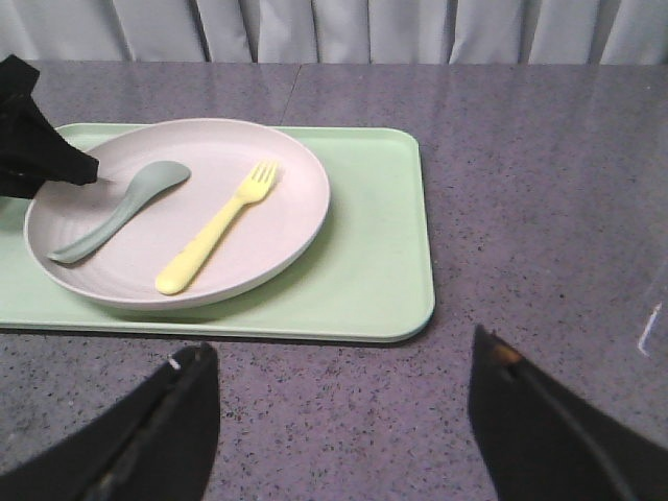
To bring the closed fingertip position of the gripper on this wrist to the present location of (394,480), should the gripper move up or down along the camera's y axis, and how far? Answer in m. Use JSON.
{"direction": "down", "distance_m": 0.090}

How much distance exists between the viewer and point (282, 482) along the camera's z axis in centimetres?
26.0

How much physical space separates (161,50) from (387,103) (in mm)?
328

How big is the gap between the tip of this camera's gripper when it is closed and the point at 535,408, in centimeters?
4.5

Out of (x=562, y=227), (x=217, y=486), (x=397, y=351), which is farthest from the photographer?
(x=562, y=227)

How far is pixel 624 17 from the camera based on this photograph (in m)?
0.613

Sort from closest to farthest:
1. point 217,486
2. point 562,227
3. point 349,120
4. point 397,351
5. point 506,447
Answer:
point 506,447
point 217,486
point 397,351
point 562,227
point 349,120

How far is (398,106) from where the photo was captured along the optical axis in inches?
22.70

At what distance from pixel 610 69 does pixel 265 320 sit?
55.6 centimetres

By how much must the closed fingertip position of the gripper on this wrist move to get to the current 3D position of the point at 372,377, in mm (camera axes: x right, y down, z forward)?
(22, 51, 189)

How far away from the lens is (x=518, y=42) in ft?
2.124

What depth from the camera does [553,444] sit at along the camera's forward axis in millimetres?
76

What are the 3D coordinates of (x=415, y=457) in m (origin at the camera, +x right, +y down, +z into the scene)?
(0.044, 0.114, 0.269)

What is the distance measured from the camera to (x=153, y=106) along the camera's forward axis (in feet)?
1.942

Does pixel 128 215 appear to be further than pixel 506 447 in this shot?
Yes

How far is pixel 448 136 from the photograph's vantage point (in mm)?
524

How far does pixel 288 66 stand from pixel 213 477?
536 mm

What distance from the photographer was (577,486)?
0.224 ft

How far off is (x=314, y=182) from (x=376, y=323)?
0.144 m

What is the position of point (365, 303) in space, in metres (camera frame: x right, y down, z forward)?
(0.024, 0.044, 0.348)

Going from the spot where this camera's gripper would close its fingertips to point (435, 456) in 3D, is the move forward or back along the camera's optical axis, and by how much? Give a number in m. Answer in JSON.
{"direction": "forward", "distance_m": 0.152}

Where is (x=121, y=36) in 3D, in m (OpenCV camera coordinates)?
(-0.278, -0.269, 0.690)

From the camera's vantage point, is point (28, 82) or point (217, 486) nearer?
point (217, 486)

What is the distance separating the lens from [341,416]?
0.287 meters

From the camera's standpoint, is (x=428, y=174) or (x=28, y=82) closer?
(x=28, y=82)

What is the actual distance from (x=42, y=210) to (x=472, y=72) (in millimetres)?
503

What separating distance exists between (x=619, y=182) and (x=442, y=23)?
0.305 m
